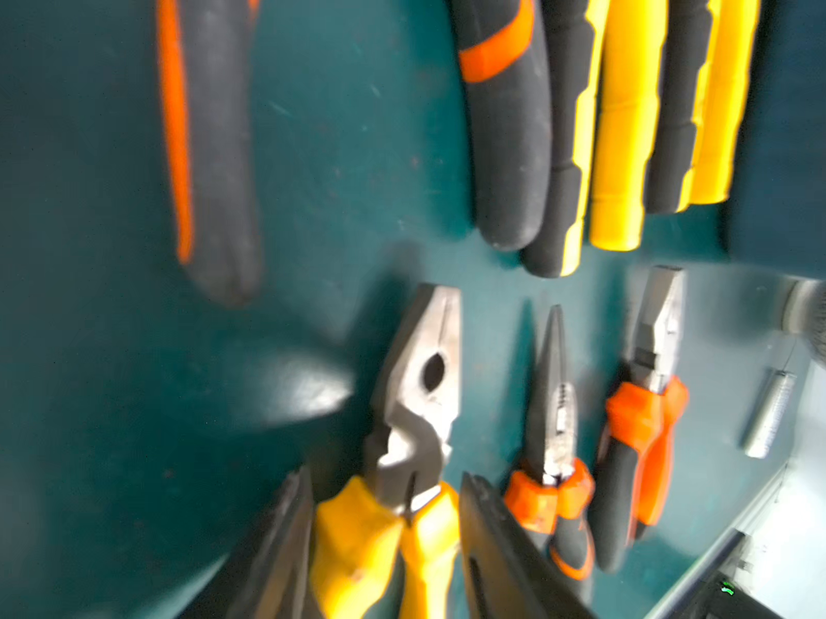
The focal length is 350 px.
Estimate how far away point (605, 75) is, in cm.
12.7
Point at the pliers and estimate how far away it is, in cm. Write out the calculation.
Location: (645, 407)
Endpoints: (610, 572), (676, 267)
Size in the image = √((676 − 610)² + (572 − 267)²) = 312 px
Physical size ≈ 16.1 cm
Depth = focal length × physical size ÷ size in the image = 350 × 16.1 ÷ 312 = 18.1 cm
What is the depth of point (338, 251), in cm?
8.9
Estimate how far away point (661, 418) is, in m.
0.173
